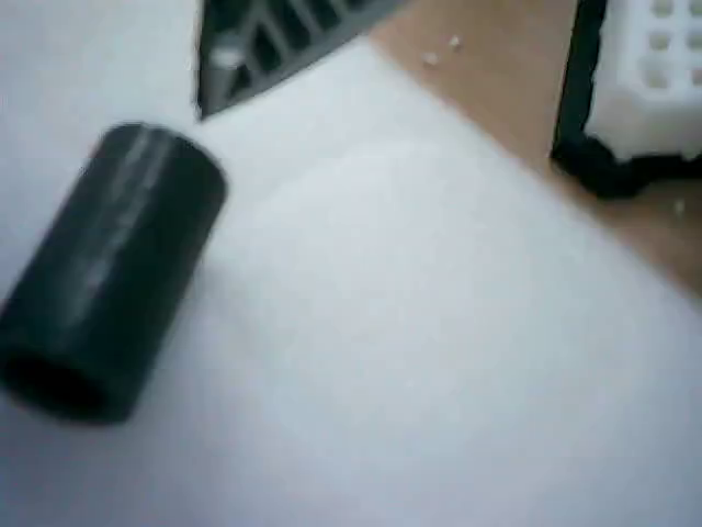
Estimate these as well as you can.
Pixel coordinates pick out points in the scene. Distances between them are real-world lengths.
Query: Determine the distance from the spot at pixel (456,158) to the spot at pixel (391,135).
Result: ~2.0 cm.
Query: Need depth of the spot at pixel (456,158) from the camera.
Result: ~14.0 cm.
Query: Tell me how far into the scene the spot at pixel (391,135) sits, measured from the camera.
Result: ~13.8 cm.
